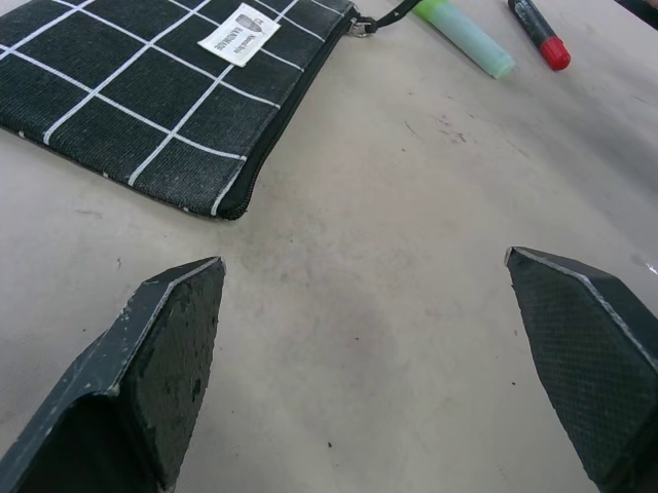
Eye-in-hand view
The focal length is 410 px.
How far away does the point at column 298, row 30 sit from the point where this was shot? The depth of the point at column 298, row 30 is 226 millimetres.
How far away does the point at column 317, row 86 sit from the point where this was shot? The depth of the point at column 317, row 86 is 217 millimetres.
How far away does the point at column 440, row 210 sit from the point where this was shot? The depth of the point at column 440, row 210 is 198 millimetres.
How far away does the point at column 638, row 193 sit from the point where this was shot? The depth of the point at column 638, row 193 is 275 millimetres.
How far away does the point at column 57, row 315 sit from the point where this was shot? The depth of the point at column 57, row 315 is 113 millimetres.
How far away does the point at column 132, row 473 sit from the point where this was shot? The depth of the point at column 132, row 473 is 62 millimetres.
